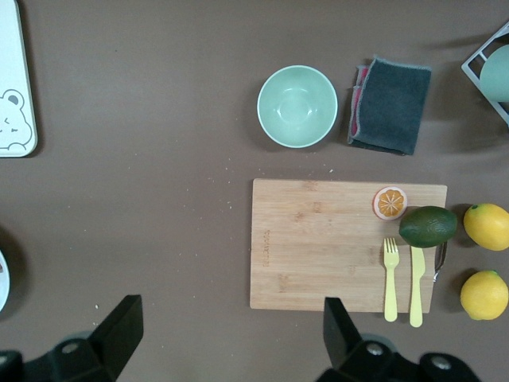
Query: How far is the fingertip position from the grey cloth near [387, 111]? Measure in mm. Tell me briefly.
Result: I estimate 434 mm.
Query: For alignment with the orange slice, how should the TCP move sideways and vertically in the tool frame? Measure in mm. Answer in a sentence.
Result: The move is 239 mm to the right and 2 mm up.
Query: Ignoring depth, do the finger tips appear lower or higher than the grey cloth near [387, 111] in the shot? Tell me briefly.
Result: The finger tips are lower in the shot.
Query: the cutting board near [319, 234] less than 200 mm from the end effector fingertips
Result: no
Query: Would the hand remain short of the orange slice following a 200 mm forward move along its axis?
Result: yes
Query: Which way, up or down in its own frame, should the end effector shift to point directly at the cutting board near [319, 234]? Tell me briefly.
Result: It's down in the gripper's frame.
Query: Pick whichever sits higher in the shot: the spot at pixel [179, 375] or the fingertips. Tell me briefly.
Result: The fingertips are higher in the shot.
